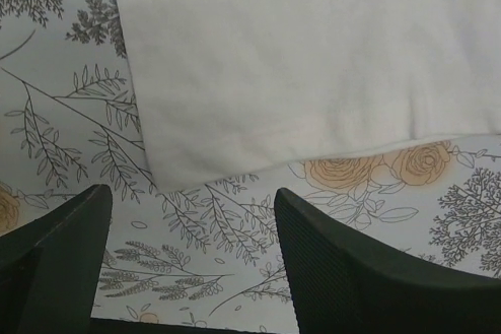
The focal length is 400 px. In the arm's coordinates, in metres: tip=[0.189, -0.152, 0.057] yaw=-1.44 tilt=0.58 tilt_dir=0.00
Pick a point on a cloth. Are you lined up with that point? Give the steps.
Cloth: at (296, 30)
Spot straight below the gripper: (182, 159)
Error right in the image ≈ 0.049 m
Error up in the image ≈ 0.059 m
Image right, in the arm's axes = (cos(yaw), sin(yaw)) = (cos(-1.44), sin(-1.44)) = (0.130, -0.991)
Image up, in the arm's axes = (-sin(yaw), cos(yaw)) = (0.991, 0.130)
Move = error right × image right + error up × image up = 0.049 × (0.130, -0.991) + 0.059 × (0.991, 0.130) = (0.065, -0.041) m
Target = tip + move = (0.189, -0.152) + (0.065, -0.041) = (0.254, -0.193) m
Distance to move = √(0.065² + (-0.041)²) = 0.077 m
Lined up (within 0.02 m)? 0.077 ≥ 0.02, so no
